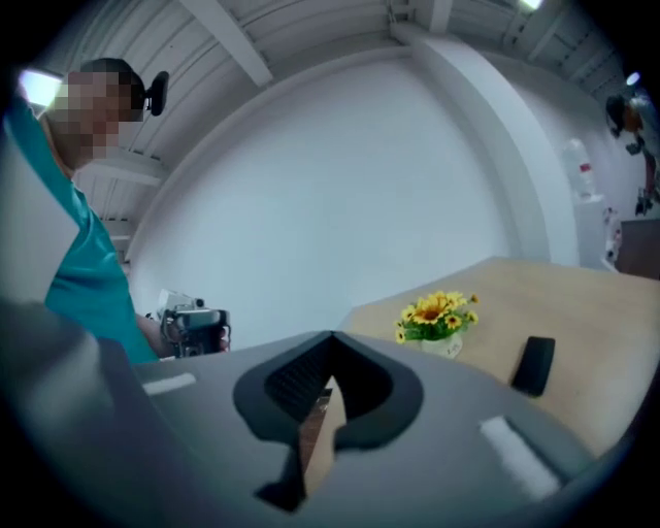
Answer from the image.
> Roughly how much farther back than the sunflowers at <439, 317> is the point at <233, 244>? Measure in centimeters.
83.4 centimetres
> Estimate the distance from the camera to the point at <347, 124>. Measure in centimeters.
84.7 centimetres
> I'd like the distance from the camera to the point at <302, 220>. Measure in centimeters.
97.7 centimetres
> Farther one, the point at <218, 342> or the point at <206, 159>?
the point at <206, 159>
> Looking at this photo, what's the depth of the point at <299, 125>? Measure in centimeters.
91.4 centimetres
> Q: distance between the sunflowers at <439, 317> and the point at <302, 220>? Measure in centimeters.
89.6 centimetres
> What distance separates the point at <436, 241> from the camera? Measure in centimeters.
81.6 centimetres
> I want to know how far the point at <436, 241> is from the point at <347, 124>. Measure in centimeters.
96.1 centimetres
